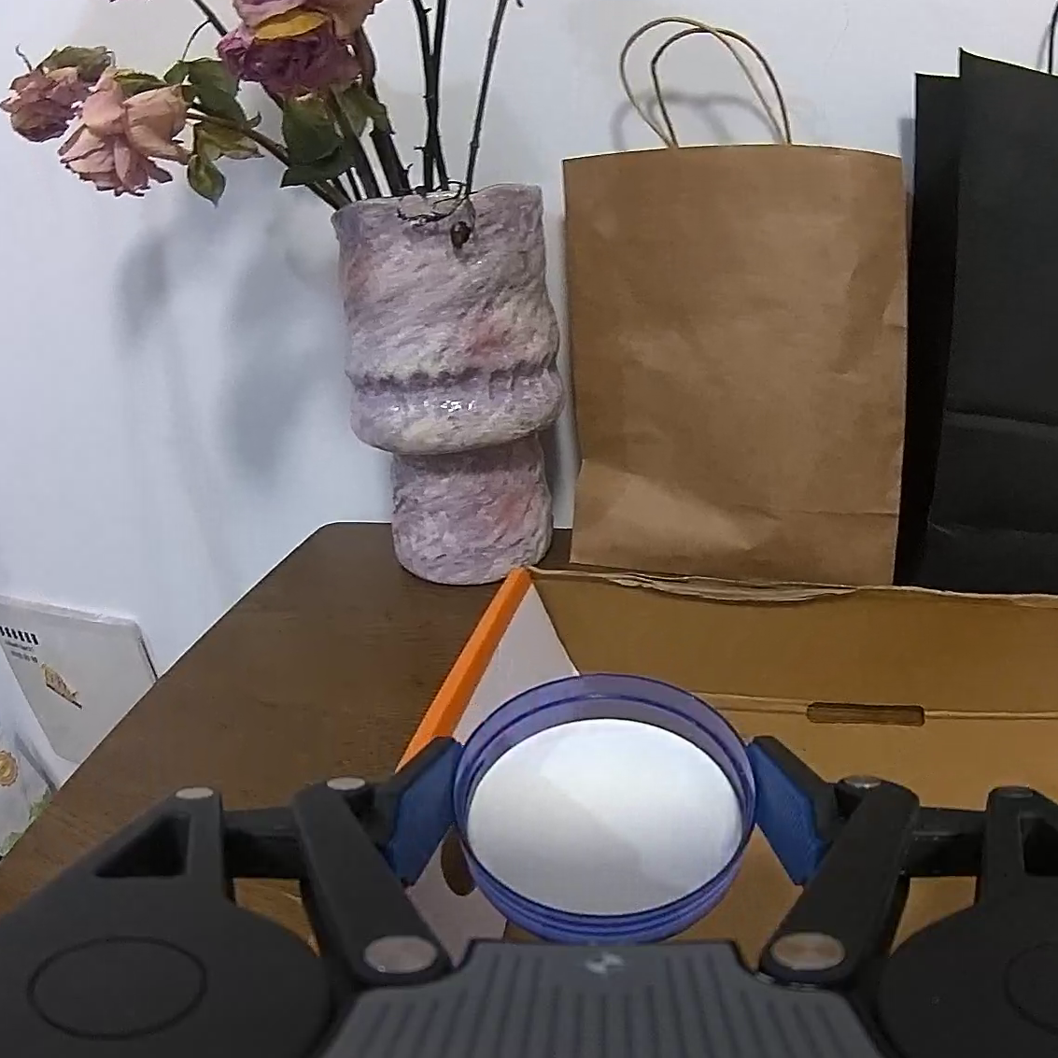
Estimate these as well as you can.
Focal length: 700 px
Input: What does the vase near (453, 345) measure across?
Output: The span of the vase near (453, 345) from edge to edge is 124 mm.
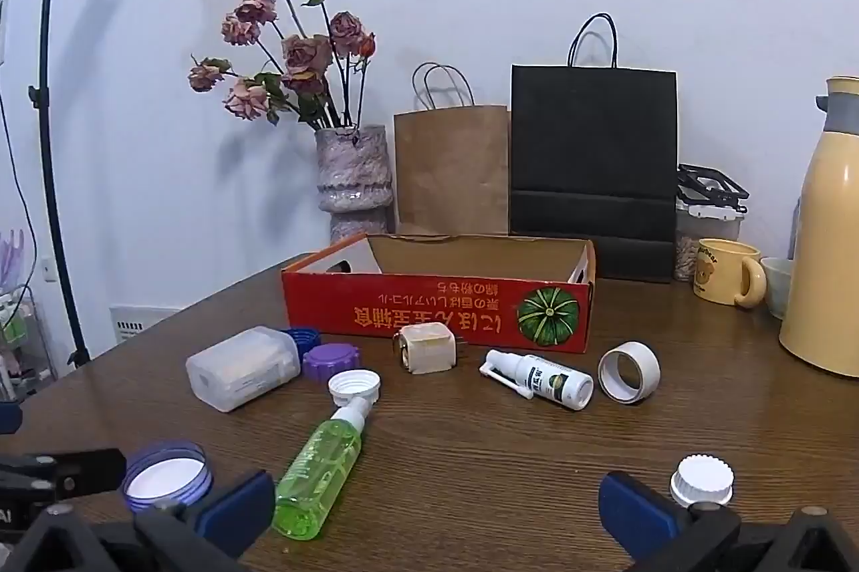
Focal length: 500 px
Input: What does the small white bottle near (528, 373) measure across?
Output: The span of the small white bottle near (528, 373) from edge to edge is 34 mm.
